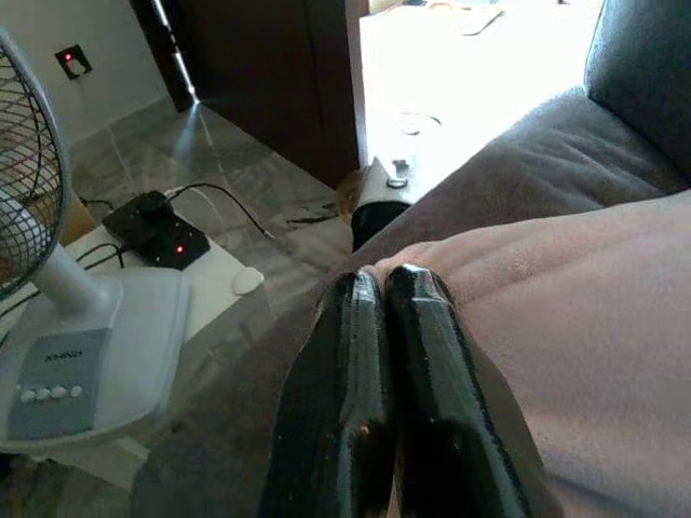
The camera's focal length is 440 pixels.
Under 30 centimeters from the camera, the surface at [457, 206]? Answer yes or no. no
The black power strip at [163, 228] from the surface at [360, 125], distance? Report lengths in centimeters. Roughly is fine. 54 centimeters
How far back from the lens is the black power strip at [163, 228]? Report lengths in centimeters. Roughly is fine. 73 centimeters
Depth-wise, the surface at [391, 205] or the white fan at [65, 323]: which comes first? the white fan at [65, 323]
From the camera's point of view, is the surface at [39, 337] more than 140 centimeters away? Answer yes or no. no
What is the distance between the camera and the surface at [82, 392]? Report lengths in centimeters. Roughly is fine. 50 centimeters
